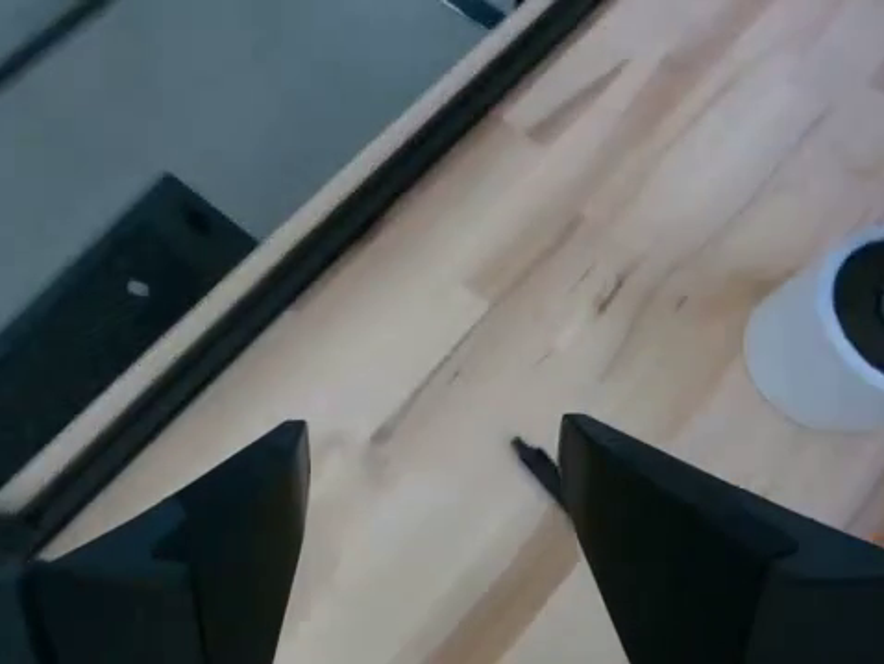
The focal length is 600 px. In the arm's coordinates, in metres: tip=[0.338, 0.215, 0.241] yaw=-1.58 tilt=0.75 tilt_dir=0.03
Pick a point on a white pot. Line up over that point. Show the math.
White pot: pixel (820, 381)
Going straight down, the gripper lands at: (412, 543)
Gap right in the picture ≈ 0.218 m
Gap up in the picture ≈ 0.077 m
Picture right, in the arm's axes = (cos(yaw), sin(yaw)) = (cos(-1.58), sin(-1.58)) = (-0.009, -1.000)
Picture up, in the arm's axes = (-sin(yaw), cos(yaw)) = (1.000, -0.009)
Move = gap right · picture right + gap up · picture up = 0.218 · (-0.009, -1.000) + 0.077 · (1.000, -0.009) = (0.075, -0.219) m
Target = tip + move = (0.338, 0.215) + (0.075, -0.219) = (0.413, -0.004) m
Distance to move = √(0.075² + (-0.219)²) = 0.231 m
Lined up to begin with (within 0.02 m)? 0.231 ≥ 0.02, so no
